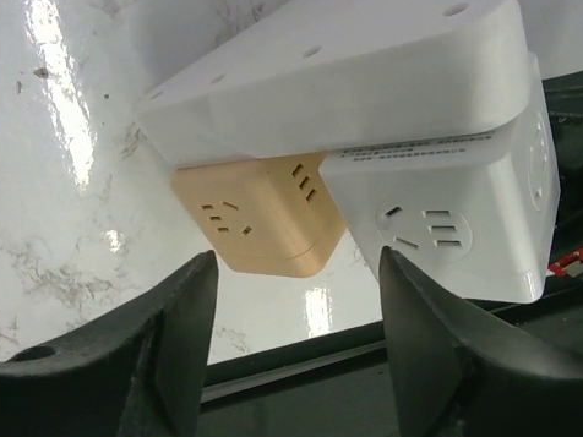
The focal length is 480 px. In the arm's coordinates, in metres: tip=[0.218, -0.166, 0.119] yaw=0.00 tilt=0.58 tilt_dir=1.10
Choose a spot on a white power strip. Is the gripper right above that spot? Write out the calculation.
White power strip: at (464, 203)
Where the gripper would land: (271, 220)
Error right in the picture ≈ 0.042 m
Error up in the picture ≈ 0.023 m
Picture right, in the arm's axes = (cos(yaw), sin(yaw)) = (cos(0.00), sin(0.00)) = (1.000, 0.000)
Picture up, in the arm's axes = (-sin(yaw), cos(yaw)) = (0.000, 1.000)
Move = error right * picture right + error up * picture up = 0.042 * (1.000, 0.000) + 0.023 * (0.000, 1.000) = (0.042, 0.023) m
New position = tip + move = (0.218, -0.166) + (0.042, 0.023) = (0.260, -0.143) m
Length of the move = sqrt(0.042^2 + 0.023^2) = 0.048 m
Lined up (within 0.02 m)? 0.048 >= 0.02, so no
